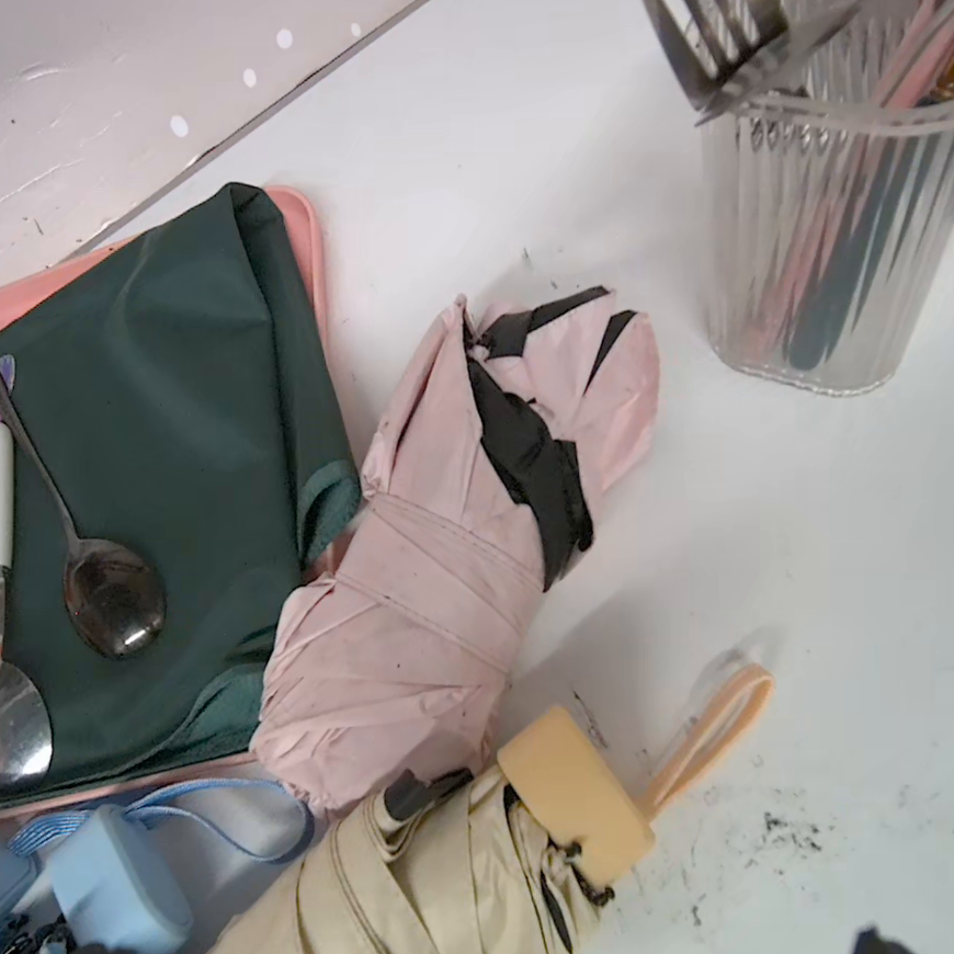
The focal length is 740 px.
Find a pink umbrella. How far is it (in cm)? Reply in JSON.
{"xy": [519, 416], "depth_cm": 22.7}
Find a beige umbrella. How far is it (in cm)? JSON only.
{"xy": [431, 918], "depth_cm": 19.0}
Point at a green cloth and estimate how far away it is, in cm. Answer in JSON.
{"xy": [175, 388], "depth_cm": 33.7}
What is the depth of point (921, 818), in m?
0.21
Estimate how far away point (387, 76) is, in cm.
40.5
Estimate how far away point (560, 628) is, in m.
0.26
